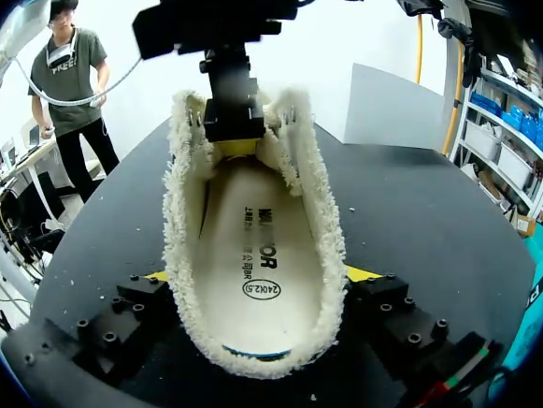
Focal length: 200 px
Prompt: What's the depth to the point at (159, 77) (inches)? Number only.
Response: 39.0

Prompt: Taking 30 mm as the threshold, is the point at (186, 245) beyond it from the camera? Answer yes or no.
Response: Yes.

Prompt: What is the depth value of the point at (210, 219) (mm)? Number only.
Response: 121

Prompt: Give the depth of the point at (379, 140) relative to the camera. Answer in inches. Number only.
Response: 12.4

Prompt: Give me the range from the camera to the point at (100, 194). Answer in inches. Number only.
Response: 7.4

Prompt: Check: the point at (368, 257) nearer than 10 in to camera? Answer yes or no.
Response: Yes.

